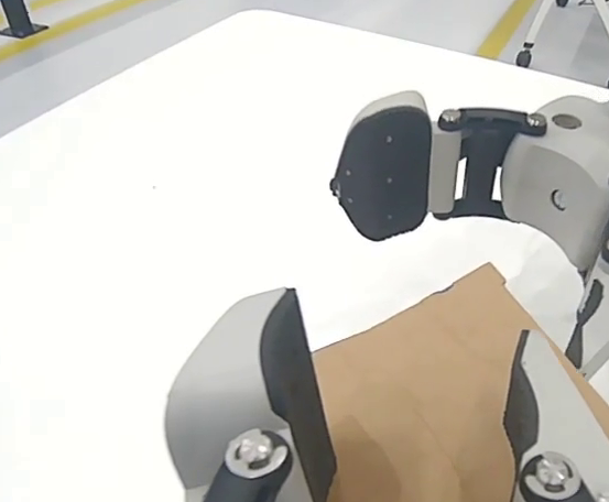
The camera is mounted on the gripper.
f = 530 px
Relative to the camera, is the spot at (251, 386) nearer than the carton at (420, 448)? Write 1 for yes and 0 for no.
1

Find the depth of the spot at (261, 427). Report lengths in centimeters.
The spot at (261, 427) sits about 9.4 centimeters away.

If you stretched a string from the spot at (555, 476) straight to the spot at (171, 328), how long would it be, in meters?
~0.238 meters

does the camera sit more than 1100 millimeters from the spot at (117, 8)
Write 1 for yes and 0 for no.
1

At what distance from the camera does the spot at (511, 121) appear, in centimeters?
Maybe 21.2 centimeters.

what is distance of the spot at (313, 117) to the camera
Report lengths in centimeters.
Looks like 46.1 centimeters.

